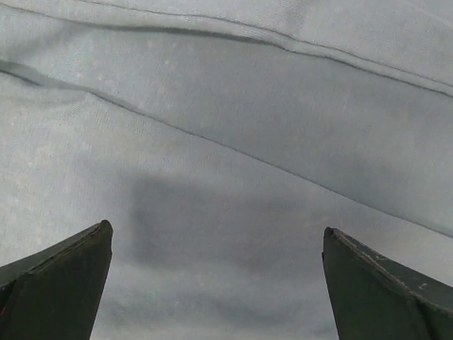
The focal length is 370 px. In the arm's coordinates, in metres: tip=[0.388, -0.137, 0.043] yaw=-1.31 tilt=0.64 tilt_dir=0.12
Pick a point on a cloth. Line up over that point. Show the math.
Cloth: at (227, 109)
Spot straight below the gripper: (212, 211)
Gap right in the image ≈ 0.007 m
Gap up in the image ≈ 0.048 m
Image right, in the arm's axes = (cos(yaw), sin(yaw)) = (cos(-1.31), sin(-1.31)) = (0.258, -0.966)
Image up, in the arm's axes = (-sin(yaw), cos(yaw)) = (0.966, 0.258)
Move = gap right × image right + gap up × image up = 0.007 × (0.258, -0.966) + 0.048 × (0.966, 0.258) = (0.048, 0.006) m
Target = tip + move = (0.388, -0.137) + (0.048, 0.006) = (0.436, -0.131) m
Distance to move = √(0.048² + 0.006²) = 0.048 m
Already lined up (within 0.02 m)? 0.048 ≥ 0.02, so no
